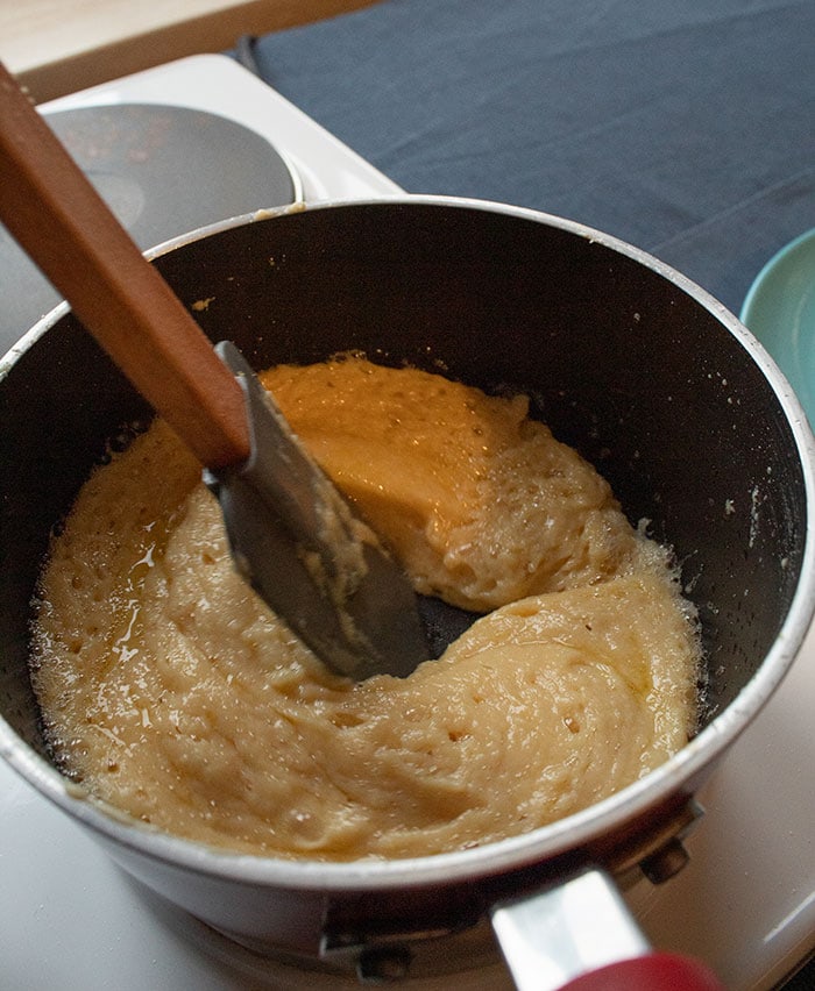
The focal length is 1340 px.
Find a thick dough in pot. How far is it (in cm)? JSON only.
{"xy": [319, 735], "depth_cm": 29.5}
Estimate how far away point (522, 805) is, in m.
0.28
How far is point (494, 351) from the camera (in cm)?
35.2
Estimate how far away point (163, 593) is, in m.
0.32
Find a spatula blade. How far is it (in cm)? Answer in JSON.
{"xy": [313, 549], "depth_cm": 29.4}
